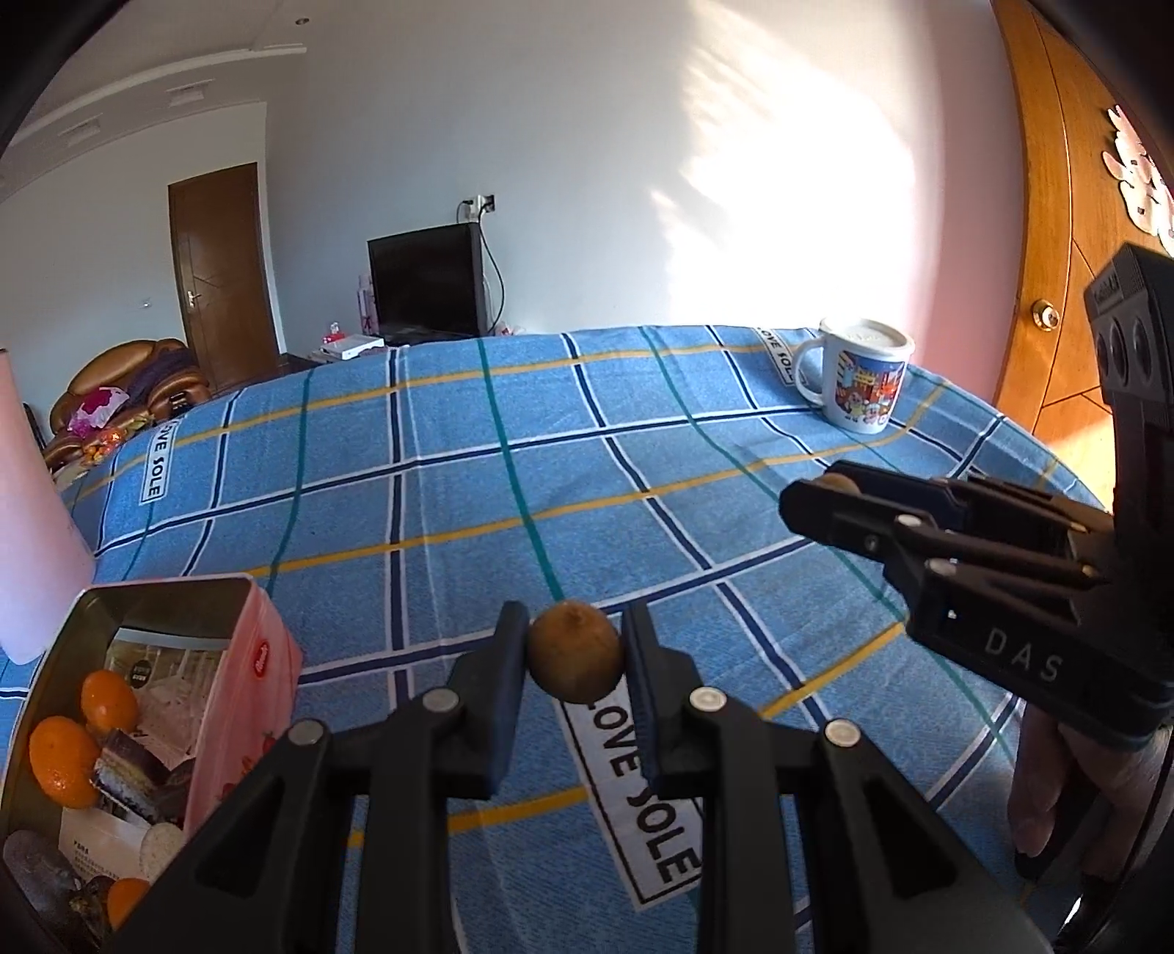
The distance from the blue checked cloth at [393, 494] to the printed white mug at [866, 356] is 40 centimeters.
Seen from the camera, the printed white mug at [866, 356] lies at a depth of 32 centimeters.
Of the two, the blue checked cloth at [393, 494] and the small round brown fruit at [572, 643], the one nearest the camera is the small round brown fruit.
